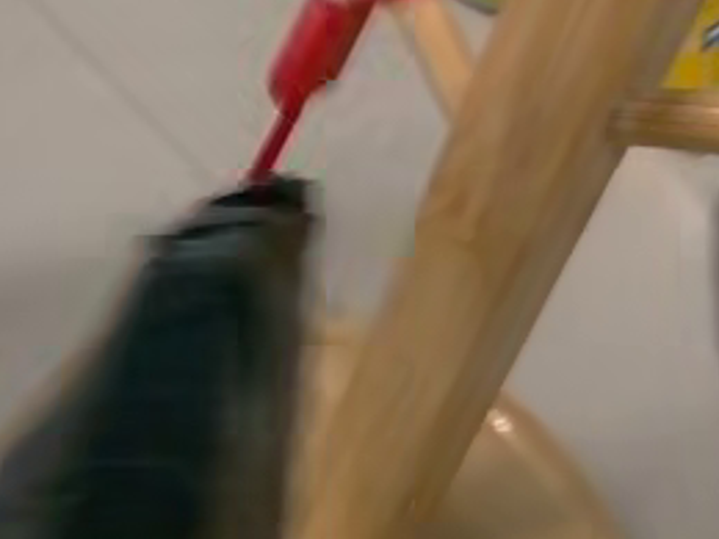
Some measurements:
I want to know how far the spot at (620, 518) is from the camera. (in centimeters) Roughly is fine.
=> 27 centimeters
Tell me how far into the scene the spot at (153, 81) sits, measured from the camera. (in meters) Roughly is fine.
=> 0.35 meters
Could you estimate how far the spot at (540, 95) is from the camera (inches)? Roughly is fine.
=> 6 inches
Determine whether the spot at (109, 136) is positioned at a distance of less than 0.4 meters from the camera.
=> yep
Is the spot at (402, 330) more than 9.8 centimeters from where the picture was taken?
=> yep
